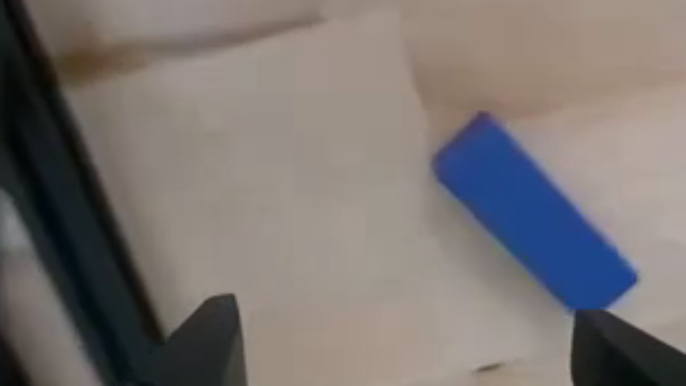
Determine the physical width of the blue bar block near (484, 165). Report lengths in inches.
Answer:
1.0
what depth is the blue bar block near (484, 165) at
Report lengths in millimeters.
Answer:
227
